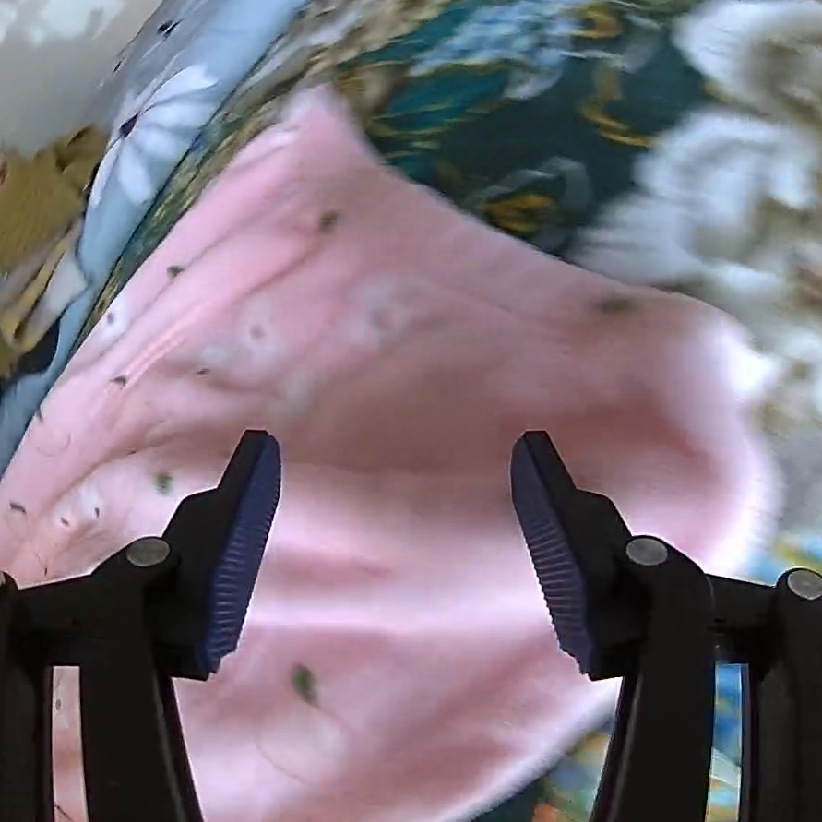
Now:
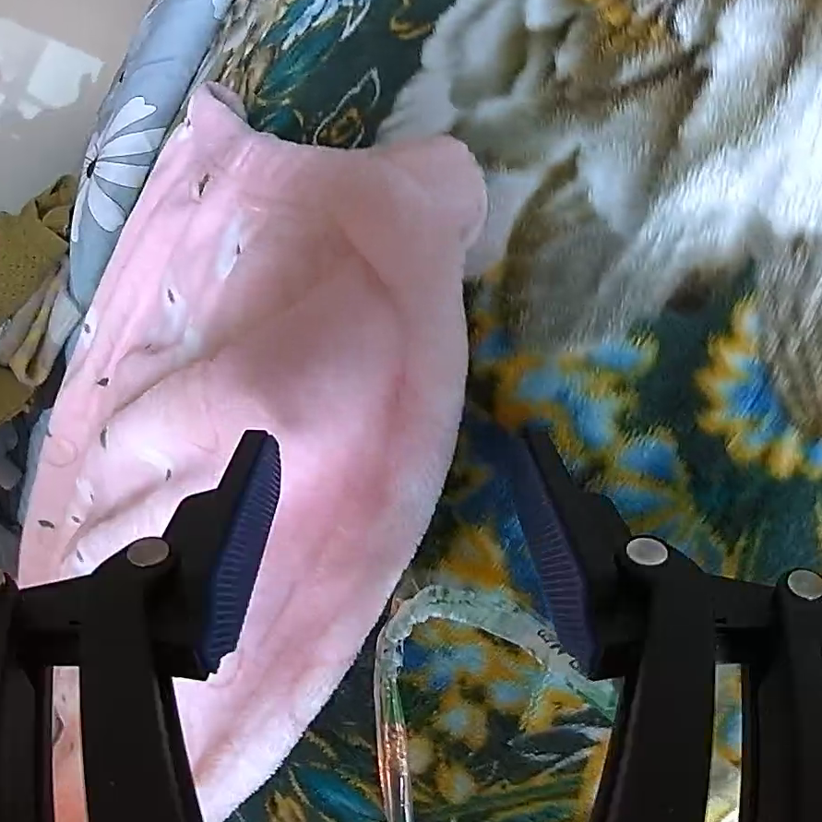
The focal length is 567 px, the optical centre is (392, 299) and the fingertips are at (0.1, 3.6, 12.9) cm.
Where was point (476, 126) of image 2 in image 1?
[722, 290]
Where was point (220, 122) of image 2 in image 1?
[341, 144]
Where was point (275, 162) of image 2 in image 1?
[450, 236]
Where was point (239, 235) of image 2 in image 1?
[391, 303]
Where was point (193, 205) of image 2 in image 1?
[308, 236]
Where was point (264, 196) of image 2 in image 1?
[438, 273]
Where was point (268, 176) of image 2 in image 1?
[441, 250]
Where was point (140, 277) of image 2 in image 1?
[205, 288]
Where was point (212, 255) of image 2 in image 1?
[338, 307]
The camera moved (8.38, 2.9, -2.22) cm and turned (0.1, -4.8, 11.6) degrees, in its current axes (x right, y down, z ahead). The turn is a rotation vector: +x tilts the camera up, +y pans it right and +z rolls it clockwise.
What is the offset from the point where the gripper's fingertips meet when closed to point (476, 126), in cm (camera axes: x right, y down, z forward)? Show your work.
Match in image 1: (722, 290)
Lens distortion: too large to triangulate
Estimated depth ≈ 16.9 cm
Right of the camera ≈ 2.6 cm
Down from the camera ≈ -5.4 cm
From the fingertips = (right, down, depth) - fingertips = (2.6, -5.4, 16.9) - (0.1, 3.6, 12.9) = (2.5, -9.0, 4.0) cm
Is that point where the fingertips would close? no
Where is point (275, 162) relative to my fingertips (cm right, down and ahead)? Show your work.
Match in image 1: (450, 236)
Lens distortion: small
Without the rotation = (450, 236) rotated by (-0.1, 4.8, -11.6) degrees = (484, 221)
Shift in x = 484 - 275 = 209 px
Pixels from centre = 484 - 392 = 92 px
Depth = (focal length · move right - pixels from centre · move ahead) / shift = (567 · 8.38 - 92 · (-2.22)) / 209 = (4751.46 - (-204.24)) / 209 = 4955.7 / 209 = 23.7 cm
Right of the camera ≈ -5.1 cm
Down from the camera ≈ -5.9 cm
From the fingertips = (right, down, depth) - fingertips = (-5.1, -5.9, 23.7) - (0.1, 3.6, 12.9) = (-5.2, -9.5, 10.8) cm
Is that point where the fingertips would close? no
